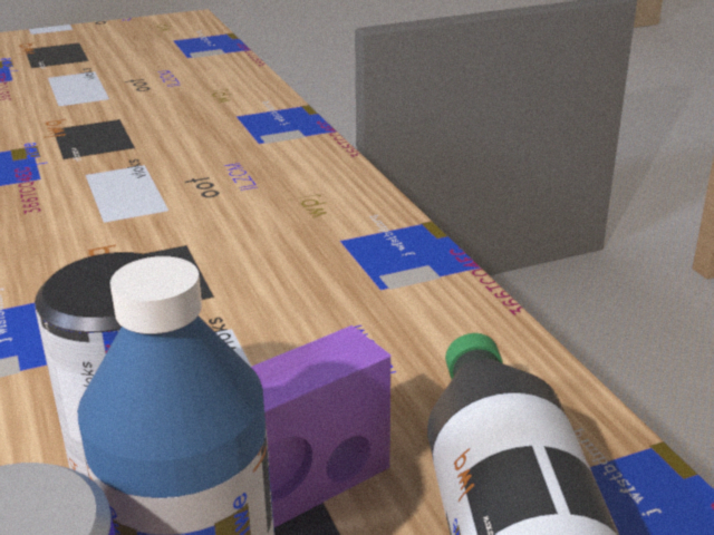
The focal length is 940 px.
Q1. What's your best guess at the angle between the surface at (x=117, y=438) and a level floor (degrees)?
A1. approximately 58°

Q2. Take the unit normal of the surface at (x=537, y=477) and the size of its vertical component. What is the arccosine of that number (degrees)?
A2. approximately 2°

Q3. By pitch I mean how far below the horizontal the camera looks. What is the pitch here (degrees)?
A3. approximately 30°

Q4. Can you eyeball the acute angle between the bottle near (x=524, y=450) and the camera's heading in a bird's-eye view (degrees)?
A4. approximately 5°

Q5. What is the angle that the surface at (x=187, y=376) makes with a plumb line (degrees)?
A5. approximately 32°

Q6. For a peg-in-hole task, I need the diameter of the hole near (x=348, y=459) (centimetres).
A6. approximately 2.7 cm

